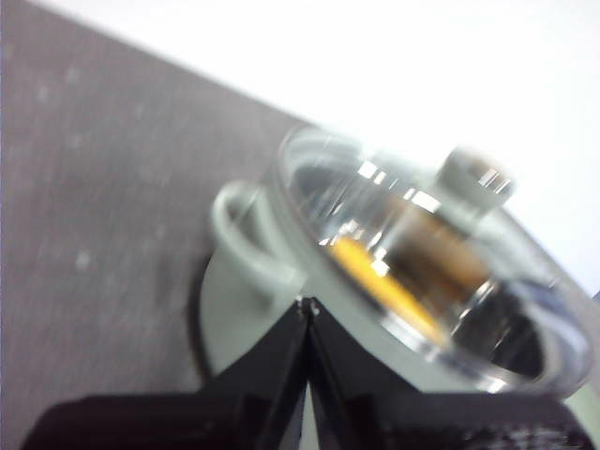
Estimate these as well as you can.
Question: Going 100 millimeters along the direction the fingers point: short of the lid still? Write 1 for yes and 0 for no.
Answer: 1

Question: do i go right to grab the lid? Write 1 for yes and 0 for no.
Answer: 1

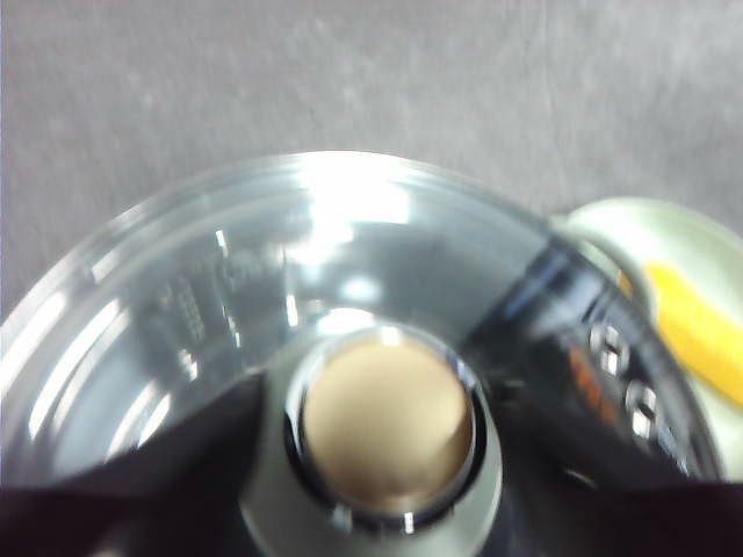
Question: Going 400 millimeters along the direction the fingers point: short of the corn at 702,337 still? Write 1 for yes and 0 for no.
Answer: 0

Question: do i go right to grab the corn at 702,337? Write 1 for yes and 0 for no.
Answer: 1

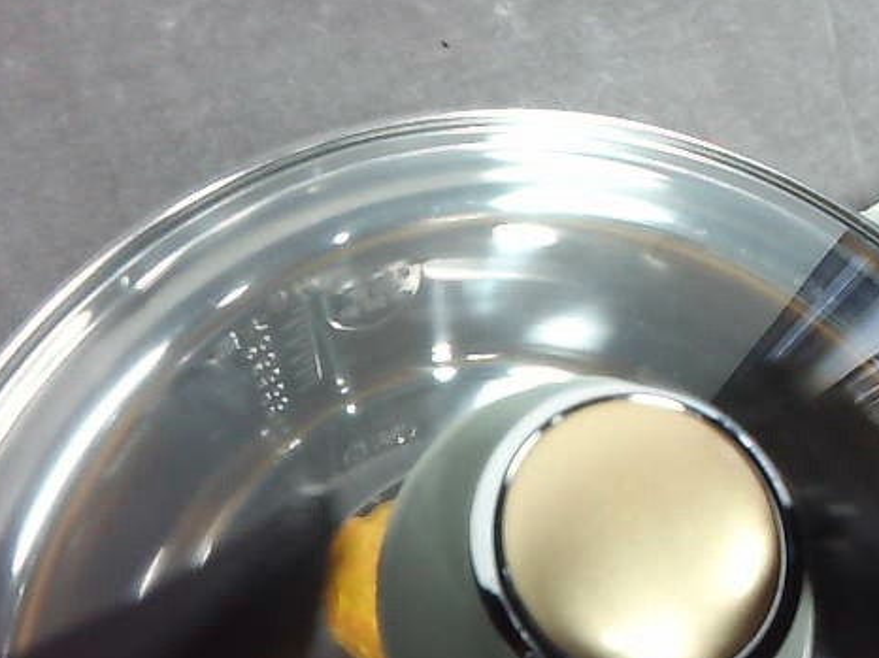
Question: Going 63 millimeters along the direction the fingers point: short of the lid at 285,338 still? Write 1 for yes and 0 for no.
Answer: 1

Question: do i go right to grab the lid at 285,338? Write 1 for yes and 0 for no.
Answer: 0

